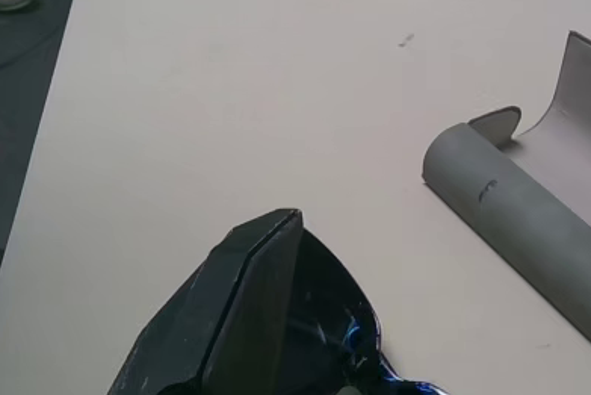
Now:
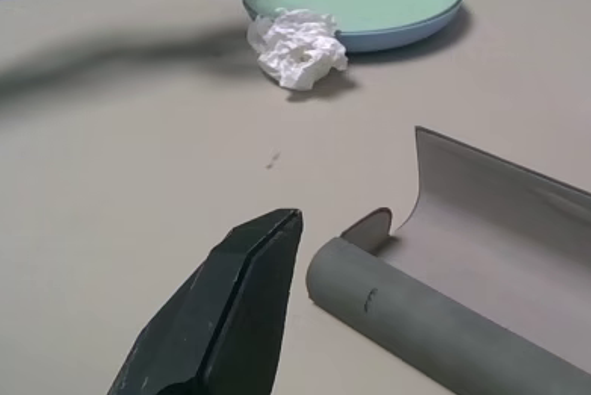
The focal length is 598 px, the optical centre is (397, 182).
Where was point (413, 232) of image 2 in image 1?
[535, 141]
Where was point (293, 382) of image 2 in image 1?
[393, 250]
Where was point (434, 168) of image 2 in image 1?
[576, 81]
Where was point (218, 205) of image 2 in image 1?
[346, 69]
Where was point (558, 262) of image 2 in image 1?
out of view
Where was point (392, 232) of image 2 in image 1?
[515, 136]
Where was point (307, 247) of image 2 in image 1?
[427, 129]
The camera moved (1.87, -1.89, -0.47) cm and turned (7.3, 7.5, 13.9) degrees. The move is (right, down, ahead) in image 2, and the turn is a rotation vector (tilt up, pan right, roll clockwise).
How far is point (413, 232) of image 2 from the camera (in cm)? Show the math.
Same point in image 1: (535, 141)
Lens distortion: small
Corrected for the turn = (535, 141) rotated by (-7.3, -7.5, -13.9) degrees = (450, 195)
Shift in x = 450 - 413 = 37 px
Pixels from centre = 450 - 397 = 53 px
Depth = (focal length · move right - pixels from centre · move ahead) / shift = (598 · 1.87 - 53 · (-0.47)) / 37 = (1118.26 - (-24.91)) / 37 = 1143.17 / 37 = 30.9 cm
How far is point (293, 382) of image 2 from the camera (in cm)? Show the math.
Same point in image 1: (393, 250)
Lens distortion: small
Corrected for the turn = (393, 250) rotated by (-7.3, -7.5, -13.9) degrees = (340, 338)
Shift in x = 340 - 293 = 47 px
Pixels from centre = 340 - 397 = -57 px
Depth = (focal length · move right - pixels from centre · move ahead) / shift = (598 · 1.87 - (-57) · (-0.47)) / 47 = (1118.26 - 26.79) / 47 = 1091.47 / 47 = 23.2 cm
